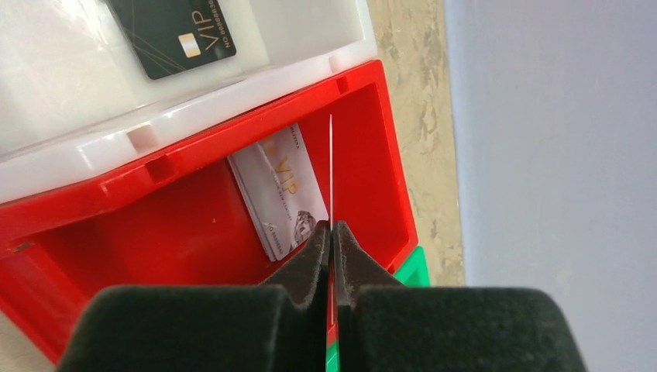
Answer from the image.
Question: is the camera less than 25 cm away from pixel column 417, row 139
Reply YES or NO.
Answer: NO

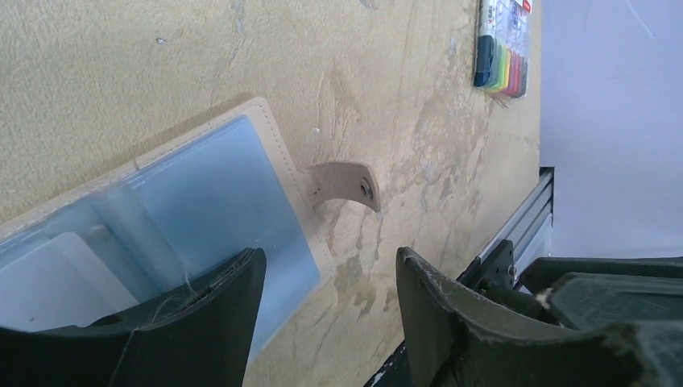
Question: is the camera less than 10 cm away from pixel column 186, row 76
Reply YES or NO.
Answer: NO

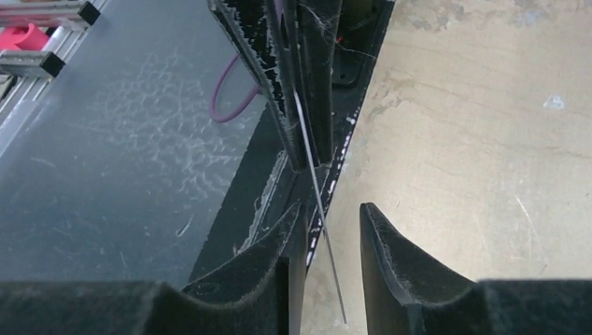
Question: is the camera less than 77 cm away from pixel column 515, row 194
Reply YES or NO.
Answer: YES

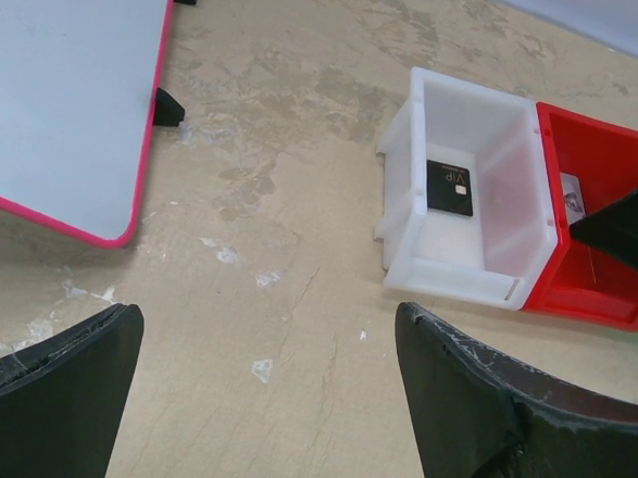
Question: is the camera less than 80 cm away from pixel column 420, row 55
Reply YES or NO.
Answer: YES

